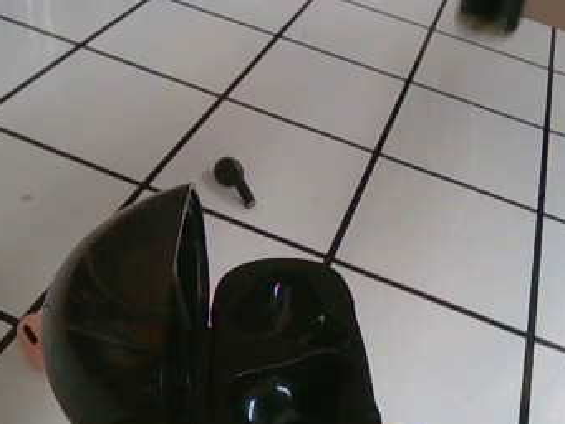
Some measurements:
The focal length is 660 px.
Say the depth of the surface at (456,20). Report lengths in centimetres.
Approx. 56.3cm

Say how far the surface at (309,111) is from the surface at (461,65). Report lengths in centimetres.
Approx. 15.9cm

What's the length of the vector from the surface at (14,7) to the surface at (280,9)? Report lengths in centimetres.
Approx. 19.5cm

